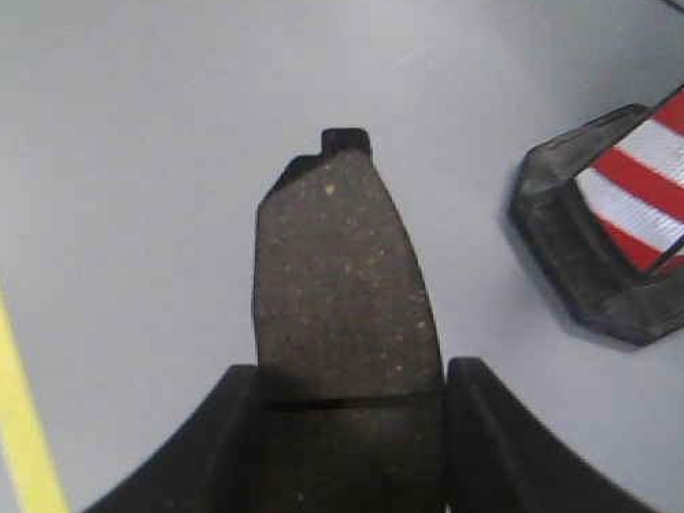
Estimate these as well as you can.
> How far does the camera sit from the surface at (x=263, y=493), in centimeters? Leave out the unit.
11.2
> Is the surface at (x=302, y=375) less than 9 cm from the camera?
No
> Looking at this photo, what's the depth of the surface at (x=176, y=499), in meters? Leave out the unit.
0.077
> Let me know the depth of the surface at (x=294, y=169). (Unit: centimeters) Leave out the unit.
13.0
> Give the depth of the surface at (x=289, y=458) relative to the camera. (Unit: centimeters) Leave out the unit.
11.3
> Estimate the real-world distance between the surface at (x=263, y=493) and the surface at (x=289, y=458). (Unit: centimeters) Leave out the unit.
0.7
